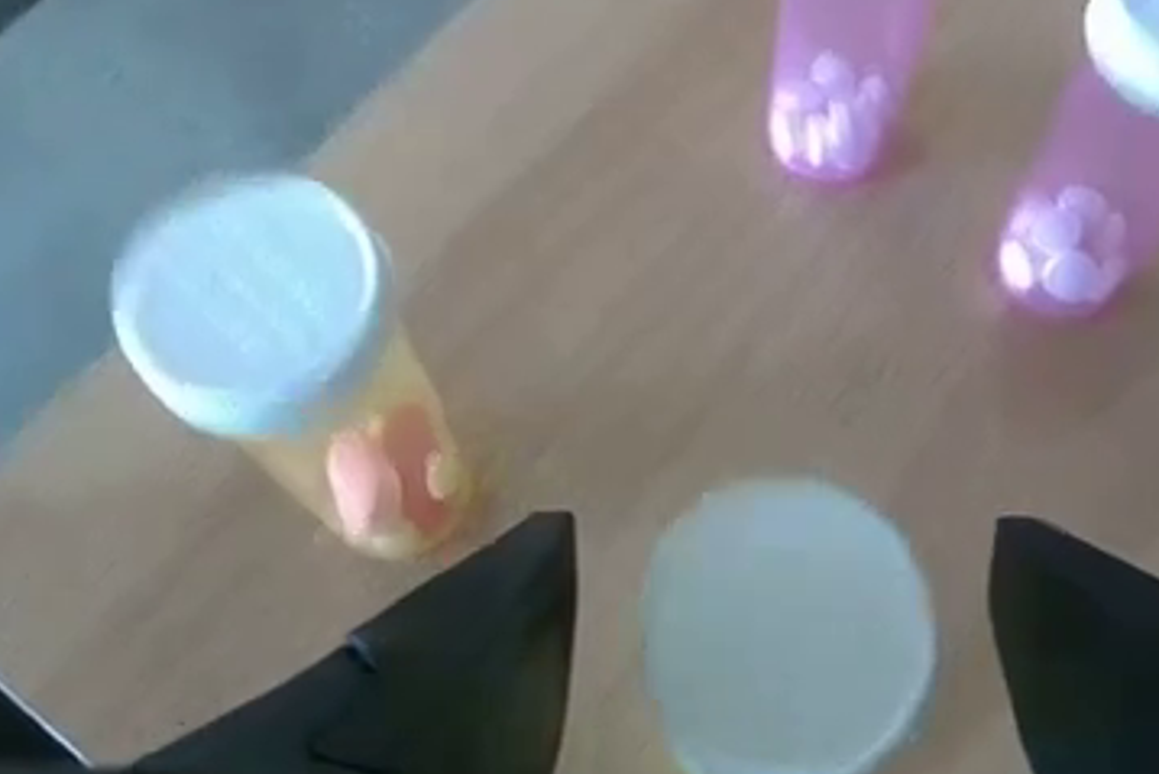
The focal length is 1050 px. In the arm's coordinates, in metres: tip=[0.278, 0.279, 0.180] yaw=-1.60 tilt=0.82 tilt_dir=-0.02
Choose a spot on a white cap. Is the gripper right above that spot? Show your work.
White cap: at (254, 276)
Where the gripper would land: (783, 662)
Gap right in the picture ≈ -0.056 m
Gap up in the picture ≈ 0.024 m
Picture right, in the arm's axes = (cos(yaw), sin(yaw)) = (cos(-1.60), sin(-1.60)) = (-0.029, -1.000)
Picture up, in the arm's axes = (-sin(yaw), cos(yaw)) = (1.000, -0.029)
Move = gap right · picture right + gap up · picture up = -0.056 · (-0.029, -1.000) + 0.024 · (1.000, -0.029) = (0.026, 0.055) m
New position = tip + move = (0.278, 0.279) + (0.026, 0.055) = (0.304, 0.334) m
Length of the move = √(0.026² + 0.055²) = 0.061 m
Lined up (within 0.02 m)? 0.061 ≥ 0.02, so no
